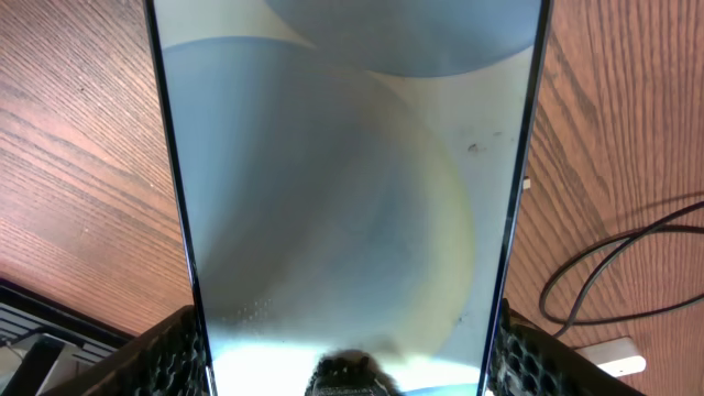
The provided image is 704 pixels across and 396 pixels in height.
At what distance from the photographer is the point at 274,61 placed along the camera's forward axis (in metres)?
0.06

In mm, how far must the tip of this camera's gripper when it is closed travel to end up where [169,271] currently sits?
282

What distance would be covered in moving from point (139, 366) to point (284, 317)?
30 millimetres

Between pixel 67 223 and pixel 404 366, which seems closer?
pixel 404 366

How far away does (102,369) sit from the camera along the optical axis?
0.06 meters

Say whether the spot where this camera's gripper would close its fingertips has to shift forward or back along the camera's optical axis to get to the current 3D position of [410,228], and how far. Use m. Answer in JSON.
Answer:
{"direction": "back", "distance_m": 0.021}

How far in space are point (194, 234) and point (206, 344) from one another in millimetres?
33

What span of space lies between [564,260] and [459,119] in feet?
1.05

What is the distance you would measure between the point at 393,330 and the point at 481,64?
0.199ft

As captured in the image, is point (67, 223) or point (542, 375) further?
point (67, 223)

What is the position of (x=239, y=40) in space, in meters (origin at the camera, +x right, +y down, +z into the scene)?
(-0.020, -0.027, 0.061)

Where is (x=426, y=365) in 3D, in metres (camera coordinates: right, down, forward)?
(0.018, 0.042, 0.089)

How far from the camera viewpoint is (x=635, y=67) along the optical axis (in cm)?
20.2

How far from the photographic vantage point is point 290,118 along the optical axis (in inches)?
2.61

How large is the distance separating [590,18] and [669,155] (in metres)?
0.13

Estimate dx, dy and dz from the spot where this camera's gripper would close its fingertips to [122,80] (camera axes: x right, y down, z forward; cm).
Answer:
(-12.9, -10.0, 10.5)

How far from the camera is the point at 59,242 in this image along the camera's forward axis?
0.956 feet

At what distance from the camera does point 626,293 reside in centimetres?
36.6

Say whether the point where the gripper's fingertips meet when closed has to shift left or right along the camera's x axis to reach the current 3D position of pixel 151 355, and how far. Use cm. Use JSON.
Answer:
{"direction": "left", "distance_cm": 3.8}

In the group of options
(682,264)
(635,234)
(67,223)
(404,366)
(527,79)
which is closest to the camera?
(527,79)

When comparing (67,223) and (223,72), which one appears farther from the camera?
(67,223)

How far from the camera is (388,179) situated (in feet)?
0.23

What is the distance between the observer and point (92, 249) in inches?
11.72

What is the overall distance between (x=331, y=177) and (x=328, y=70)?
0.066 feet

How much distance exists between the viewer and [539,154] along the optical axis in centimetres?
24.2

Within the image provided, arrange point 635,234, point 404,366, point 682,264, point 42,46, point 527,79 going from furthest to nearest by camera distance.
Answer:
1. point 682,264
2. point 635,234
3. point 42,46
4. point 404,366
5. point 527,79

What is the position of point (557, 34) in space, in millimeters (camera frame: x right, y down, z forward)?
(109, -87, 189)
